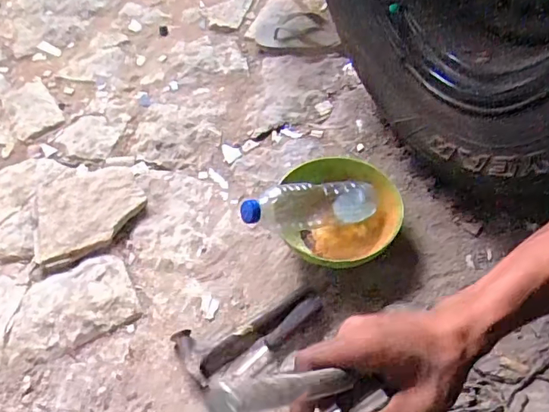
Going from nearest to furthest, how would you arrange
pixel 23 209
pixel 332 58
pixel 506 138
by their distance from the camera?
pixel 506 138 < pixel 23 209 < pixel 332 58

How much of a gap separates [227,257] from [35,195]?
38.3 cm

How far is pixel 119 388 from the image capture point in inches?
28.05

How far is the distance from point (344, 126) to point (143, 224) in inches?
15.80

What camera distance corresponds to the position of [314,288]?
0.716m

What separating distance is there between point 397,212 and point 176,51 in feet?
2.147

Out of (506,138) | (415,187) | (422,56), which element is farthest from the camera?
(415,187)

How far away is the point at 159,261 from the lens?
0.823 meters

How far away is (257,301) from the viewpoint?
752 mm

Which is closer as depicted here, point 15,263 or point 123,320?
point 123,320

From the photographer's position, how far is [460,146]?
0.658 meters

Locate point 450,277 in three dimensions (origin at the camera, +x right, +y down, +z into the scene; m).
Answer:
(0.257, 0.105, 0.721)

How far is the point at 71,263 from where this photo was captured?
0.819 meters

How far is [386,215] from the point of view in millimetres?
762

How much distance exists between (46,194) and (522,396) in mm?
814

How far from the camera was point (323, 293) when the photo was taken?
0.708 meters

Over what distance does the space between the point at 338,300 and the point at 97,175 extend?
49.7 centimetres

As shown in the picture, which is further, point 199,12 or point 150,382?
point 199,12

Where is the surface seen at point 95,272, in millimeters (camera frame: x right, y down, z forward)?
(-278, 104, 807)

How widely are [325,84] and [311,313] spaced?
0.507m

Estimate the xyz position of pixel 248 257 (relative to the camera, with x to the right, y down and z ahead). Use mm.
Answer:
(-40, 83, 806)

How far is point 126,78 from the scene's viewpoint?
1.119 meters

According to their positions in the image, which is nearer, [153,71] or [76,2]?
[153,71]
